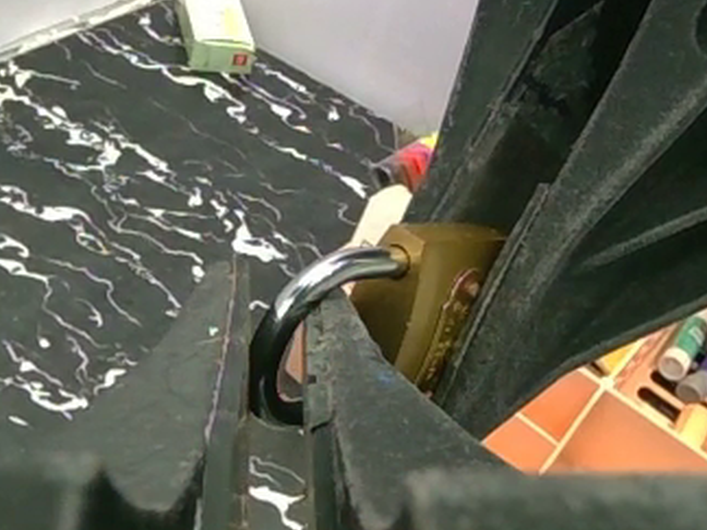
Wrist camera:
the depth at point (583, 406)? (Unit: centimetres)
Around 54.2 cm
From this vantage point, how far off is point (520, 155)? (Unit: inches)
Around 6.3 in
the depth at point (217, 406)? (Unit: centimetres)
Around 9.1 cm
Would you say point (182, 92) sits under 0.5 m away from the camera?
No
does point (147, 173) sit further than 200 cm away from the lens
No
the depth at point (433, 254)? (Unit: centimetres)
Around 14.9 cm
